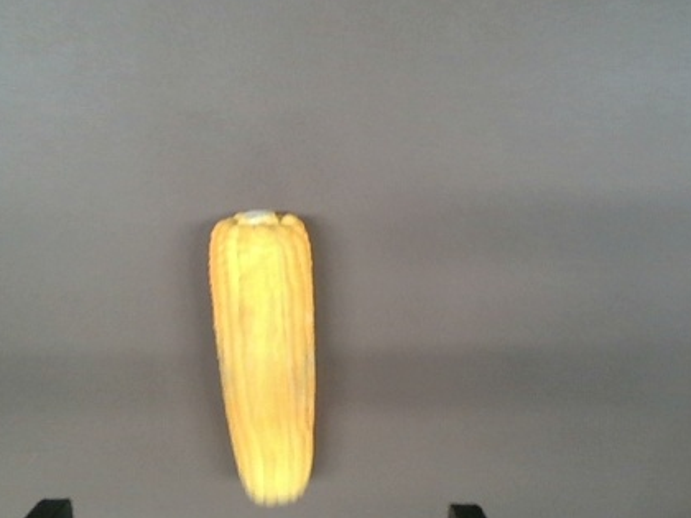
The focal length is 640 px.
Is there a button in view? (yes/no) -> no
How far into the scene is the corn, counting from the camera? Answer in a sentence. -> The camera is separated from the corn by 307 millimetres.
